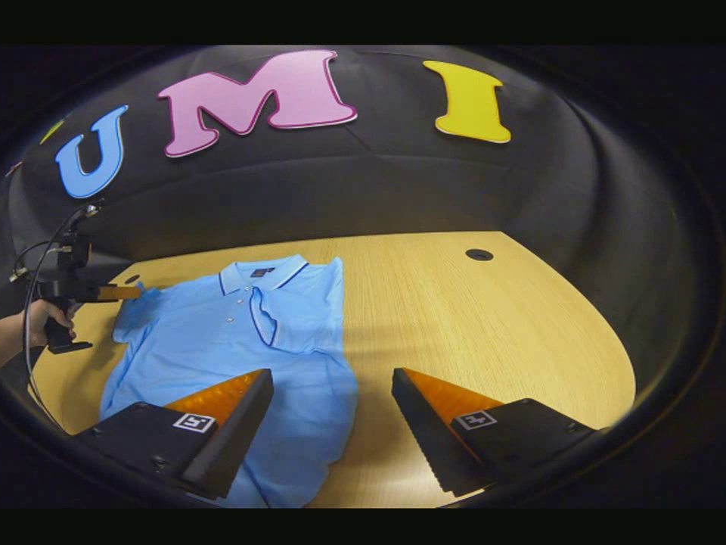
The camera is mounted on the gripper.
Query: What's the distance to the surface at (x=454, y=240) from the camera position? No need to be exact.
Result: Estimated at 51 centimeters.
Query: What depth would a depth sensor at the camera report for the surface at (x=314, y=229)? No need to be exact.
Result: Depth: 52 centimeters.
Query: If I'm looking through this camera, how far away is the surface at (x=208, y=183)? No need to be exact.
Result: 37 centimeters.
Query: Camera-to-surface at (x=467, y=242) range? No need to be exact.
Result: 50 centimeters, roughly.
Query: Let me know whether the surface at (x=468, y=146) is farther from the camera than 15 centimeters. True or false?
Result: True
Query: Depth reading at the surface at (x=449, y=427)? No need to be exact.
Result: Roughly 7 centimeters from the viewpoint.
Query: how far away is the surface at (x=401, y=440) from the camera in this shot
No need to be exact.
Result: About 14 centimeters from the camera.
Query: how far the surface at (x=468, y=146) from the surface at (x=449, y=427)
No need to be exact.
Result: Estimated: 53 centimeters.
